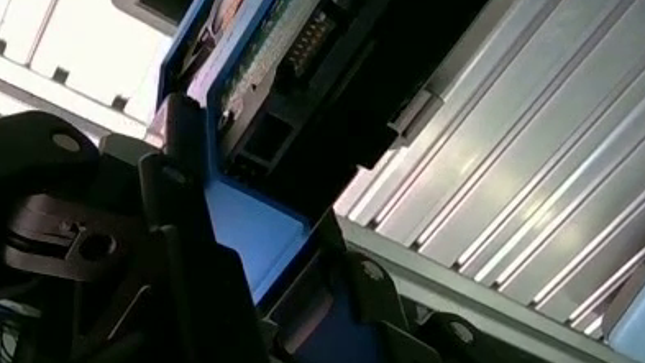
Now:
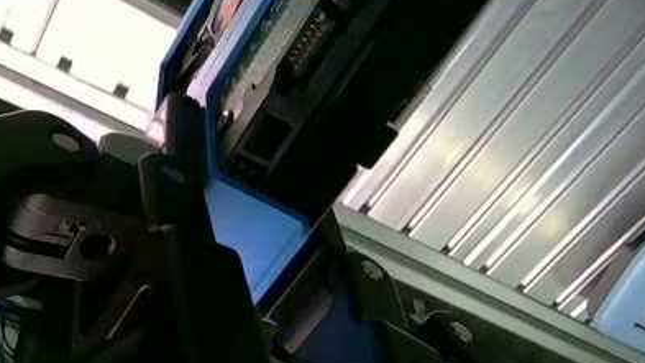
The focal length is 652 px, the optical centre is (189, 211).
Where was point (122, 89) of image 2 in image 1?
[120, 101]
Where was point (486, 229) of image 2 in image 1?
[499, 244]
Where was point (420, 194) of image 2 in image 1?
[431, 209]
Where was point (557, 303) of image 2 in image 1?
[570, 320]
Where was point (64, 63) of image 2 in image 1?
[60, 74]
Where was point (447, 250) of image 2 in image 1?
[457, 266]
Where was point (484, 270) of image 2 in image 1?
[496, 286]
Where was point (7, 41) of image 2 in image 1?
[0, 52]
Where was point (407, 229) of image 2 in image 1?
[416, 245]
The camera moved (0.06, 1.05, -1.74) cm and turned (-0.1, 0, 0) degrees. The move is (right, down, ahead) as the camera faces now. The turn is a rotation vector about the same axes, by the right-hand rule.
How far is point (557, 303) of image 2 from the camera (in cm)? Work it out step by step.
Same point in image 1: (570, 320)
Lens distortion: small
With the camera's turn undone = (570, 320) rotated by (0.1, 0, 0) degrees = (570, 319)
Parallax in y = 319 - 303 = 16 px
Pixels from centre = 319 - 211 = 108 px
Depth = (focal length * move down - pixels from centre * move ahead) / parallax = (652 * 1.05 - 108 * (-1.74)) / 16 = (684.6 - (-187.92)) / 16 = 872.52 / 16 = 54.5 cm
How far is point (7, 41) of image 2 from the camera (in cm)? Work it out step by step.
Same point in image 1: (0, 52)
Lens distortion: small
With the camera's turn undone = (0, 52) rotated by (0.1, 0, 0) degrees = (0, 51)
Parallax in y = 51 - 41 = 10 px
Pixels from centre = 51 - 211 = -160 px
Depth = (focal length * move down - pixels from centre * move ahead) / parallax = (652 * 1.05 - (-160) * (-1.74)) / 10 = (684.6 - 278.4) / 10 = 406.2 / 10 = 40.6 cm
